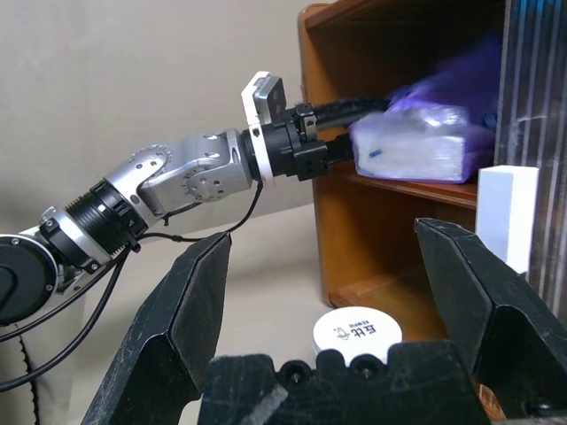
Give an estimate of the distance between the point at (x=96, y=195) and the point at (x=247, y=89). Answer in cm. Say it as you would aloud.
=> Fifteen centimetres
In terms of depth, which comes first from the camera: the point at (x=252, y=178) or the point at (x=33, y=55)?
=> The point at (x=252, y=178)
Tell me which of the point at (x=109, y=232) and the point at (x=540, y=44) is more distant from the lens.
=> The point at (x=109, y=232)
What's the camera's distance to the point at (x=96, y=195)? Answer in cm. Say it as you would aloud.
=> Twenty-eight centimetres
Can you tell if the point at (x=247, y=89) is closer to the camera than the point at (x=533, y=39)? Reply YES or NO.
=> NO
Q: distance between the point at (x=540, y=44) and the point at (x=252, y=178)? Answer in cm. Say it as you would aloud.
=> Twenty-one centimetres
